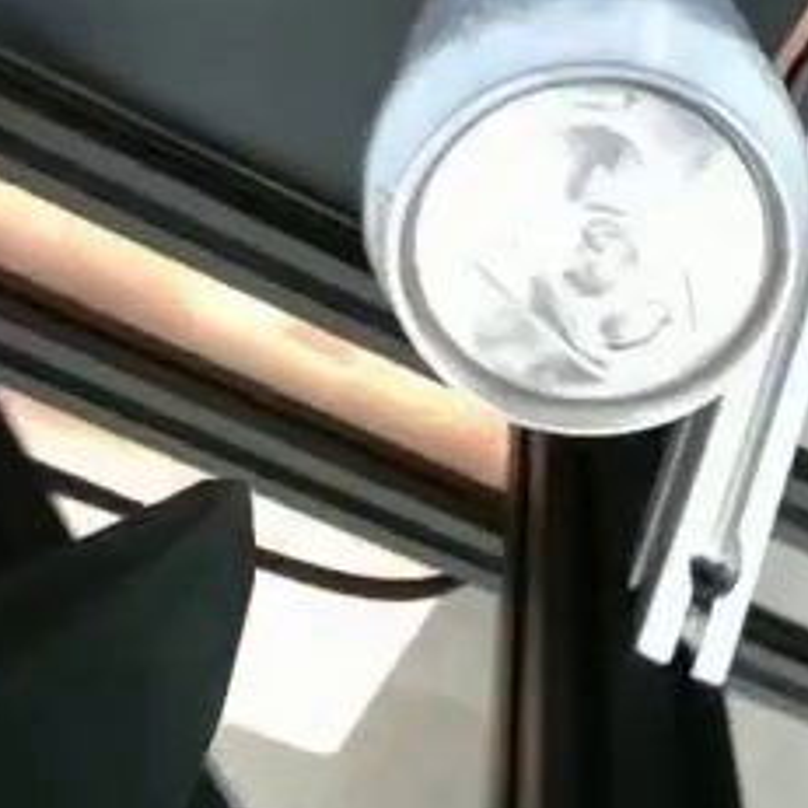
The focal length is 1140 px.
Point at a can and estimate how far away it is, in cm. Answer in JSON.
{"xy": [585, 155], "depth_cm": 13.2}
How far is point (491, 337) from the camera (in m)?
0.14
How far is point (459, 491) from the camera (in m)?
0.29
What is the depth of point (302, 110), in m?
0.26
